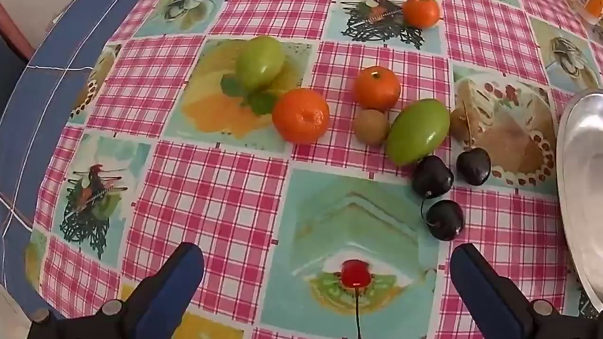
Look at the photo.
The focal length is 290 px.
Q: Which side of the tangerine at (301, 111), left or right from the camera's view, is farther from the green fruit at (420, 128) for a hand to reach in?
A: left
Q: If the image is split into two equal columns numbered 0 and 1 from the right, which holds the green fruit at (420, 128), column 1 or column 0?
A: column 0
